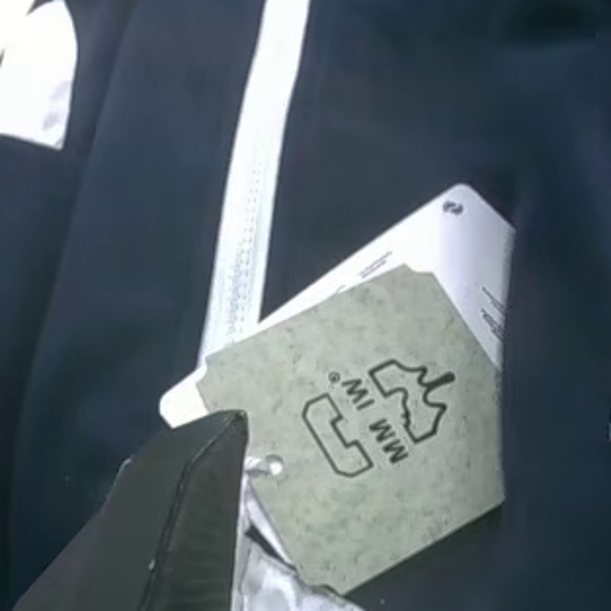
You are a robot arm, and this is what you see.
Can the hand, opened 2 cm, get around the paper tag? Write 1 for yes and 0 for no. 0
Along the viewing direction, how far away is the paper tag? Roughly 17.3 cm from the viewpoint.
